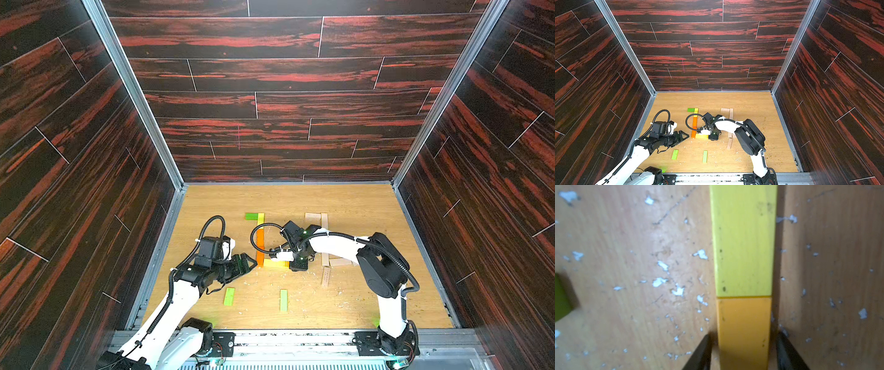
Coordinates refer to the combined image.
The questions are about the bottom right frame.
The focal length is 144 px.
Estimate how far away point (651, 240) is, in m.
0.08
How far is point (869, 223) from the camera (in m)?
0.08
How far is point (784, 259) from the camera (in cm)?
8.3
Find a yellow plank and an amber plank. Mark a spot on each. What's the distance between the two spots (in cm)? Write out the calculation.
Yellow plank: at (743, 221), depth: about 6.5 cm
Amber plank: at (743, 332), depth: about 7.8 cm
Gap in the image plane: about 5.3 cm
Depth gap = 7.8 - 6.5 = 1.3 cm
Straight-line distance = sqrt(gap in the image plane^2 + depth gap^2) = sqrt(5.3^2 + 1.3^2) = 5.5 cm
